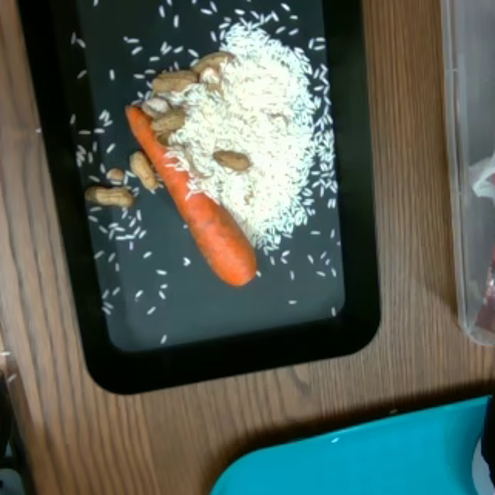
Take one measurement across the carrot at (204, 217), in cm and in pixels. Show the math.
Actual size ~ 12.8 cm
Opposite edges: (131, 107), (247, 281)
Size in pixels = sqrt((247 - 131)**2 + (281 - 107)**2) = 209 px
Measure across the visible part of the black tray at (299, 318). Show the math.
Actual size ~ 20.5 cm
Opposite edges: (51, 173), (370, 151)
Size in pixels = sqrt((370 - 51)**2 + (173 - 151)**2) = 320 px
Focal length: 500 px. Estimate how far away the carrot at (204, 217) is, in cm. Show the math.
Depth = focal length * actual size / size in pixels = 500 * 12.8 / 209 = 30.6 cm
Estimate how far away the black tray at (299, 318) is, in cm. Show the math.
Depth = focal length * actual size / size in pixels = 500 * 20.5 / 320 = 32.0 cm
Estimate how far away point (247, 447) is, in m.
0.367
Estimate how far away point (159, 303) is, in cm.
33.4
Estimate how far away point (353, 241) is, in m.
0.349
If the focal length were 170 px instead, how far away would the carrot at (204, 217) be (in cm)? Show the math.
Depth = focal length * actual size / size in pixels = 170 * 12.8 / 209 = 10.4 cm
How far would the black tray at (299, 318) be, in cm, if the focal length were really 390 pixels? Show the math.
Depth = focal length * actual size / size in pixels = 390 * 20.5 / 320 = 25.0 cm
